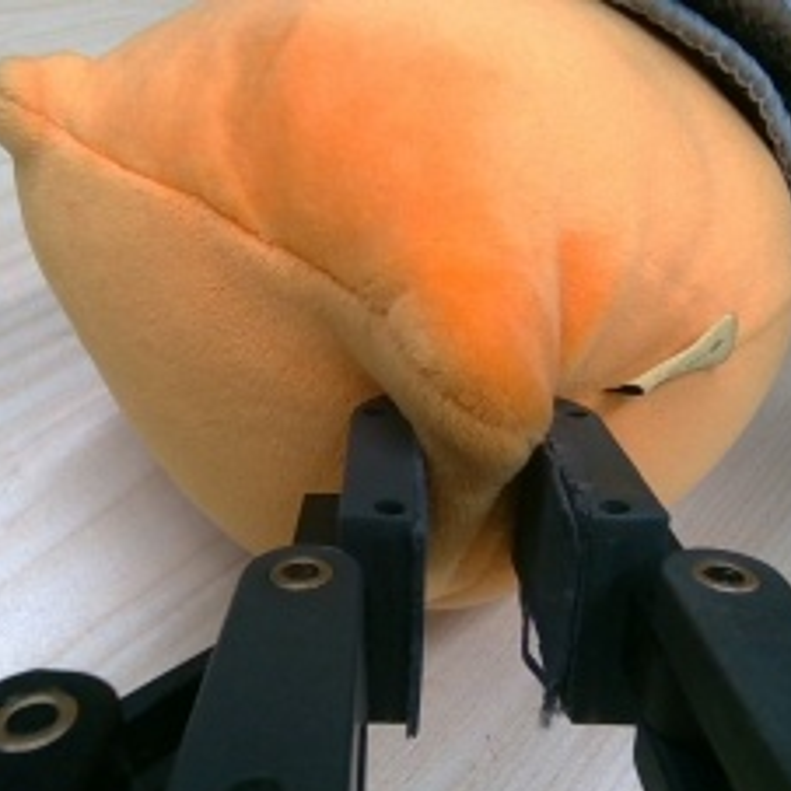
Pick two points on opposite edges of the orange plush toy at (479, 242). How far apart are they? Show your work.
Actual size ≈ 10.5 cm
Edge pixels: (110, 381), (756, 139)
Size in pixels = sqrt((756 - 110)^2 + (381 - 139)^2) = 690 px
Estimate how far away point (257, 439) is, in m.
0.107
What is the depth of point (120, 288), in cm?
10.1
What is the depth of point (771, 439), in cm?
21.3
